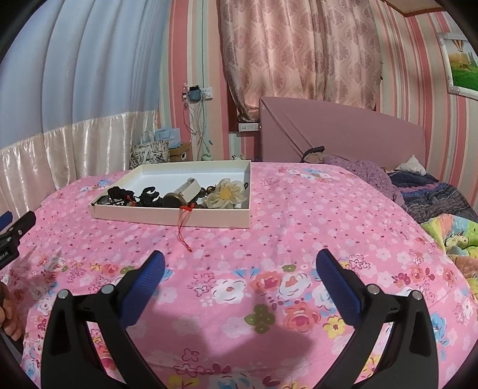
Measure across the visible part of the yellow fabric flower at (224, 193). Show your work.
Real size ≈ 6.1 cm
Edge pixels: (208, 194), (244, 193)
Apparent size = √((244 − 208)² + (194 − 193)²) = 36 px
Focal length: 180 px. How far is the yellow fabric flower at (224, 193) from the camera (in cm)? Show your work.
Distance from the camera = focal length × real size ÷ apparent size = 180 × 6.1 ÷ 36 = 30.5 cm
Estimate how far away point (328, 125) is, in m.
1.196
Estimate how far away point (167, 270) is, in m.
0.196
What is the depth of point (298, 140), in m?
1.220
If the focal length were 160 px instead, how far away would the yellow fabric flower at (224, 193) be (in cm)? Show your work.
Distance from the camera = focal length × real size ÷ apparent size = 160 × 6.1 ÷ 36 = 27.1 cm
